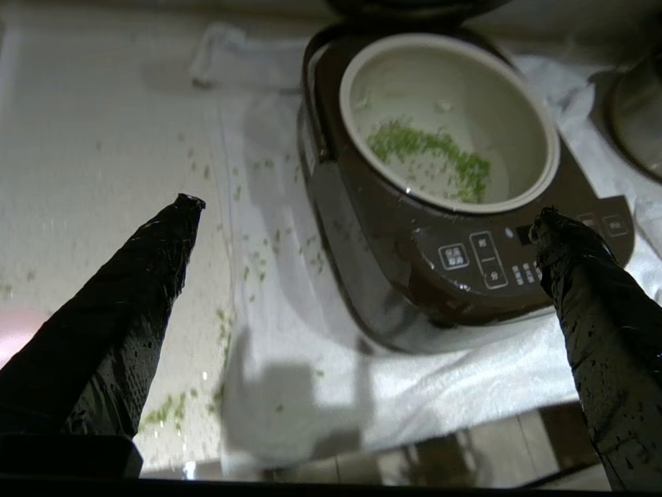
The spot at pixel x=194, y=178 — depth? ~56.6 cm.
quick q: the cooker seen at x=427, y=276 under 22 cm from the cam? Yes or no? No.
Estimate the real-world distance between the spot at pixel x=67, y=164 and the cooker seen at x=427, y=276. ~44.7 cm.
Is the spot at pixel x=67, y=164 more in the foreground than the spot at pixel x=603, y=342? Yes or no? No.
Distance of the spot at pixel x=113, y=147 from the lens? ~56.0 cm.
